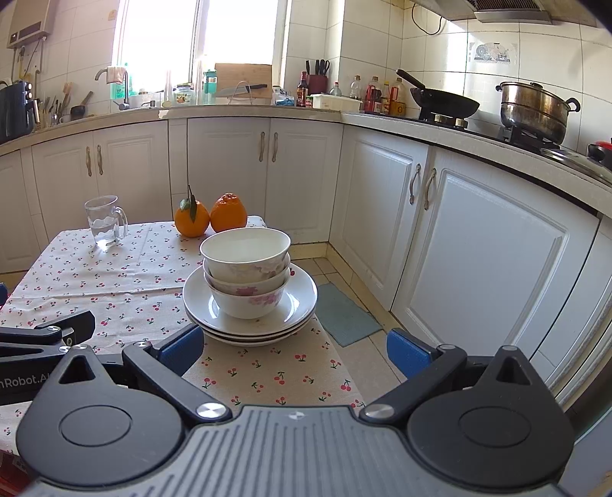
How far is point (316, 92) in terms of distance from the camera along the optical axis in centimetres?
150.5

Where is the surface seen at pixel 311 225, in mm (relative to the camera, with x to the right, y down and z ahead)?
(78, -201, 1535)

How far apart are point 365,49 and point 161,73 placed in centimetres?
123.6

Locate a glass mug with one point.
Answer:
(105,222)

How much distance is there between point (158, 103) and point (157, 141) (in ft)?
1.511

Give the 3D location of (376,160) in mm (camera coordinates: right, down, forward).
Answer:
(326, -416, 1076)

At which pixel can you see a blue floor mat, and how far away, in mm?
[344,314], 1245 mm

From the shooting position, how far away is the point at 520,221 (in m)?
0.529

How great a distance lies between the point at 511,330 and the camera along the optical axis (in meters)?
0.576

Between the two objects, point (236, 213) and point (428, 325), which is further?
point (428, 325)

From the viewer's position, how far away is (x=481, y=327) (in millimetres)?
677

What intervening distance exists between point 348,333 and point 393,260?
13.69 inches

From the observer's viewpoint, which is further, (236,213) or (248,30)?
(248,30)

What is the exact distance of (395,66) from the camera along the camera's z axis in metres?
1.396

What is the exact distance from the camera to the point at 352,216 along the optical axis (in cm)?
134.2

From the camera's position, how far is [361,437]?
0.148 feet

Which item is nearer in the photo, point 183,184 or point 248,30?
point 183,184

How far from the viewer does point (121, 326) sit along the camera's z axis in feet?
1.101

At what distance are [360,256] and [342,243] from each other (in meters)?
0.192
